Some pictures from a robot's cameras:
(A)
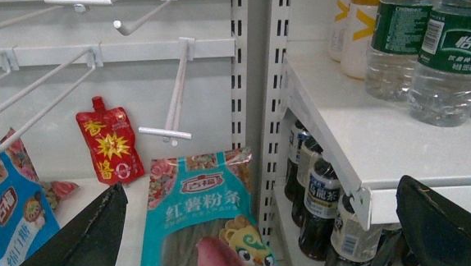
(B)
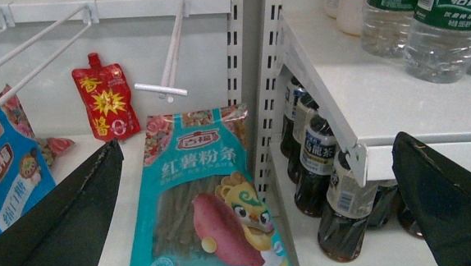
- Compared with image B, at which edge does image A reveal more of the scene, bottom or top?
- top
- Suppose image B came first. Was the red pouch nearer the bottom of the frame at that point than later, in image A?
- no
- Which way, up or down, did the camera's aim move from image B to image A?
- up
